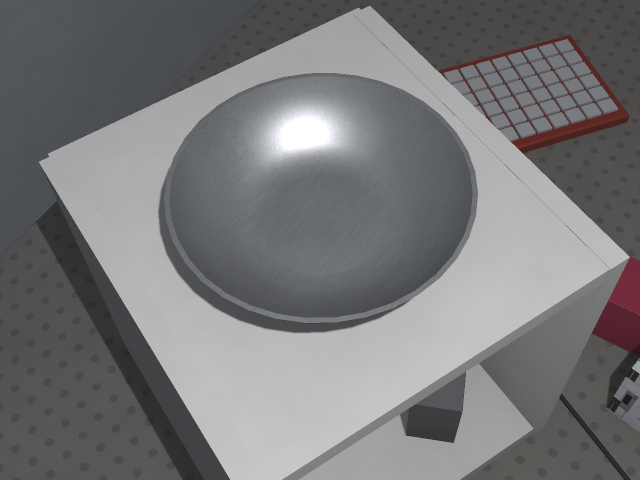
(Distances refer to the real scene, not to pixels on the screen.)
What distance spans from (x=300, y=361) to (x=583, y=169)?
0.507 metres

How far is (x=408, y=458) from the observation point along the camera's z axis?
2.268 feet

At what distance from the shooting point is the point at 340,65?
0.596 meters

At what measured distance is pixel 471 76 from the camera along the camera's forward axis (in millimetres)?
924

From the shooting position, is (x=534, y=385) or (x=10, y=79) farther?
(x=10, y=79)

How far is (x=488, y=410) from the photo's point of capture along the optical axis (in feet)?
2.337

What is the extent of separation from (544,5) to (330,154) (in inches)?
22.68

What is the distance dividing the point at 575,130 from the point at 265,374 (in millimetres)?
542

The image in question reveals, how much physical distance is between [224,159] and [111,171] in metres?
0.079

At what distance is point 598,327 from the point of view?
0.753m

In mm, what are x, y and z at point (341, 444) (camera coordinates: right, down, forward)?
(11, 107, 448)

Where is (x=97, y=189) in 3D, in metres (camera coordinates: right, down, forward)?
(-0.141, -0.032, 0.541)

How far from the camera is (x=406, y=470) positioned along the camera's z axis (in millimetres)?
686

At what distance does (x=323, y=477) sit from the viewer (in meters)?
0.685

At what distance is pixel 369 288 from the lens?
48.4 cm

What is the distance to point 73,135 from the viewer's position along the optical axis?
109.4 centimetres

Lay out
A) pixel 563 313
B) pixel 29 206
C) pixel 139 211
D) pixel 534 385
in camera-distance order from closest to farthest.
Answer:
pixel 139 211 → pixel 563 313 → pixel 534 385 → pixel 29 206

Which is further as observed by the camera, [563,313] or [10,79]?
[10,79]

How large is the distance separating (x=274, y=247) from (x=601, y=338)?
0.387 metres

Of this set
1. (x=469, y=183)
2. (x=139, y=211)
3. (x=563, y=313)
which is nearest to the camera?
(x=469, y=183)

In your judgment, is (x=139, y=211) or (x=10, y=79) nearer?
(x=139, y=211)

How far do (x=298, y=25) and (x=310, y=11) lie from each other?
27mm

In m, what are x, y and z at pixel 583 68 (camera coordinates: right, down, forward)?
(0.285, -0.186, 0.926)
